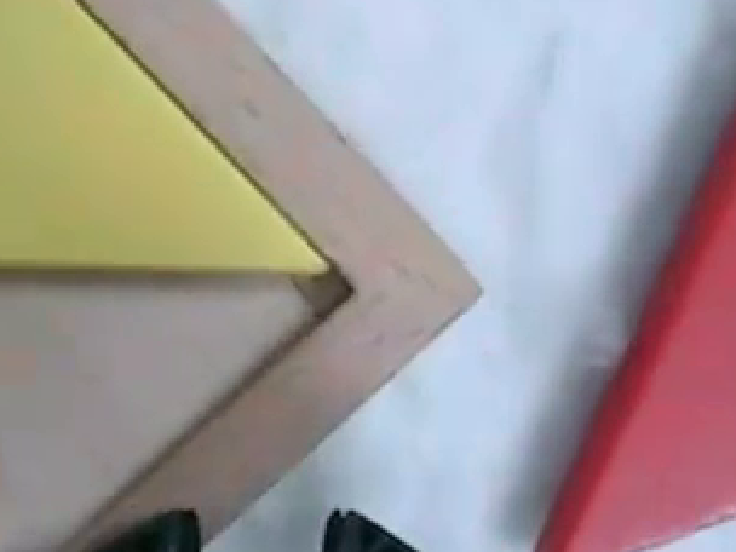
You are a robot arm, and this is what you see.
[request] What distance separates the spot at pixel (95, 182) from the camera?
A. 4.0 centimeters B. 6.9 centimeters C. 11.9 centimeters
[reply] C.
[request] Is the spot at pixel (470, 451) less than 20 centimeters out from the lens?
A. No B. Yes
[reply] B.
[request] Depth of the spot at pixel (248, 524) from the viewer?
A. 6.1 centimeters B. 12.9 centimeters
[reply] B.
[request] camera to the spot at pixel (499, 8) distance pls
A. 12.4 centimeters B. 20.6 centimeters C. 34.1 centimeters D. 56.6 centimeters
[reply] A.
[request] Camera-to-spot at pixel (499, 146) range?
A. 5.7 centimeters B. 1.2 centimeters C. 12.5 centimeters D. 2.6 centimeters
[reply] C.
